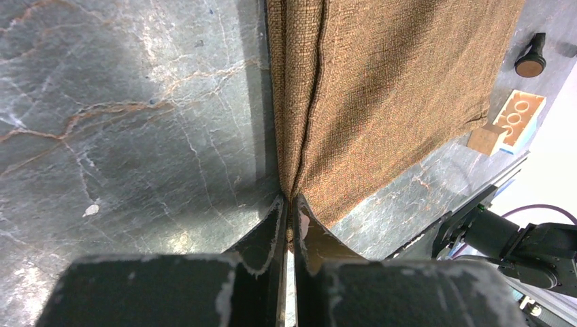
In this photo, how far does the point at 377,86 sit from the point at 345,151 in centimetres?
3.8

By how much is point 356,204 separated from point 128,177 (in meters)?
0.143

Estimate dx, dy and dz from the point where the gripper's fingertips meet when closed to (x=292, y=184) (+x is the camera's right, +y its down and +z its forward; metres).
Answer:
(0.001, -0.009, -0.008)

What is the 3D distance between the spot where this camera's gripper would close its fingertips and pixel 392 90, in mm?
83

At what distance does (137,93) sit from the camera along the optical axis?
0.086 meters

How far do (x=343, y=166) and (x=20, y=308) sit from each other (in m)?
0.145

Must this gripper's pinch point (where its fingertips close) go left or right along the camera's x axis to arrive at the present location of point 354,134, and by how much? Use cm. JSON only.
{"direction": "right", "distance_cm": 3.5}

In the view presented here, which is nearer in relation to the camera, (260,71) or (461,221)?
(260,71)

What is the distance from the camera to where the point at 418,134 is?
0.217 metres

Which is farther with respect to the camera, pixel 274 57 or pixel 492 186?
pixel 492 186

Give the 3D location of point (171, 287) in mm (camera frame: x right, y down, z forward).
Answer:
(-13, 13, 31)

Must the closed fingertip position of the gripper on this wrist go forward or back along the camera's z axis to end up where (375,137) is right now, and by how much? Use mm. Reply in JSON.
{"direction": "forward", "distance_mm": 29}

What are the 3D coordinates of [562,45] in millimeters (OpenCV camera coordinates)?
(363, -160, 393)

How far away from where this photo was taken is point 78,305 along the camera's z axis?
3.0cm

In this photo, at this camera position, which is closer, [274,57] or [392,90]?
[274,57]

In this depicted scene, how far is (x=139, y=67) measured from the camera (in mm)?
83

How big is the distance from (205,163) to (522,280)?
45.6 cm

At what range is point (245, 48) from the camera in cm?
10.2

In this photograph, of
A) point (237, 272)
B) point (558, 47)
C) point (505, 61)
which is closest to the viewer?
point (237, 272)

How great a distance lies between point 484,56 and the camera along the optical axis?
0.231 meters

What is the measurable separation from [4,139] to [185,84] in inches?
1.85

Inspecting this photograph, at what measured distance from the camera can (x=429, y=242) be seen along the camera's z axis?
0.400m

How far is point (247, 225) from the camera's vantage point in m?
0.144

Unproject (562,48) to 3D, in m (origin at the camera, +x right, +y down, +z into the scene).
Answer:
(0.370, -0.159, 0.401)

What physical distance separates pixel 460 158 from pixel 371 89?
8.86 inches

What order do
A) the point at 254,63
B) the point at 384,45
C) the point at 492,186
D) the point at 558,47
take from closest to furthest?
the point at 254,63, the point at 384,45, the point at 558,47, the point at 492,186

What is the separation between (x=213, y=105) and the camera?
0.104 meters
